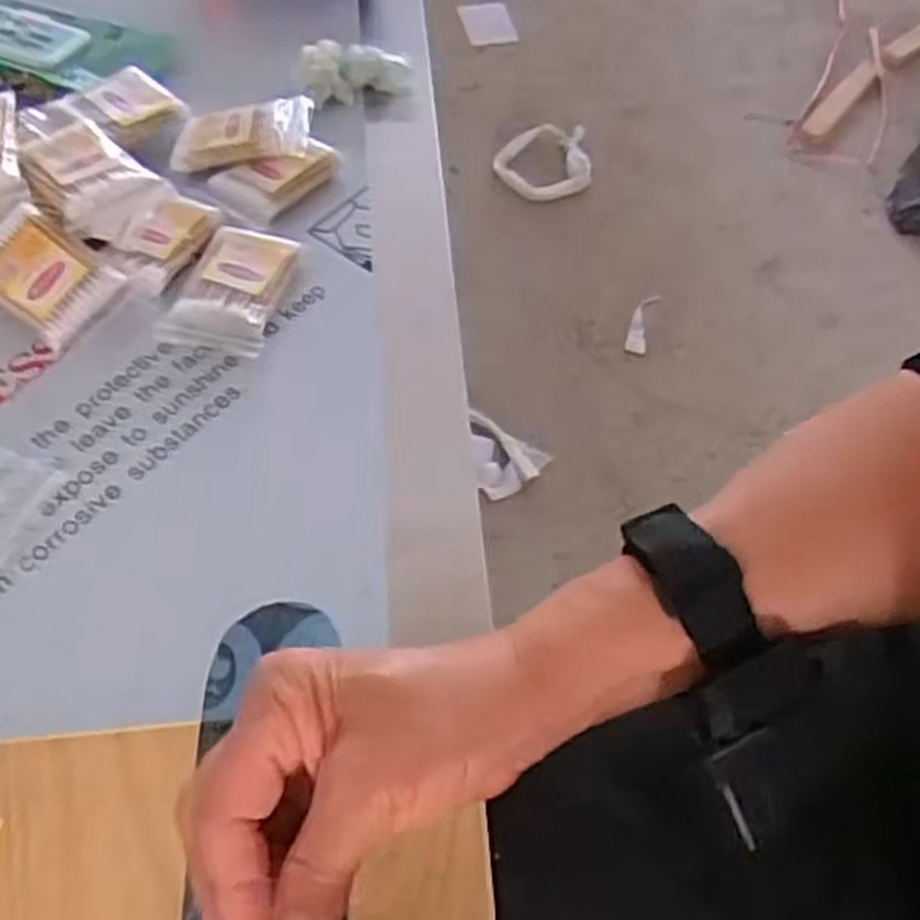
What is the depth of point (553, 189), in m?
1.400
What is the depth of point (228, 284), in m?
0.586
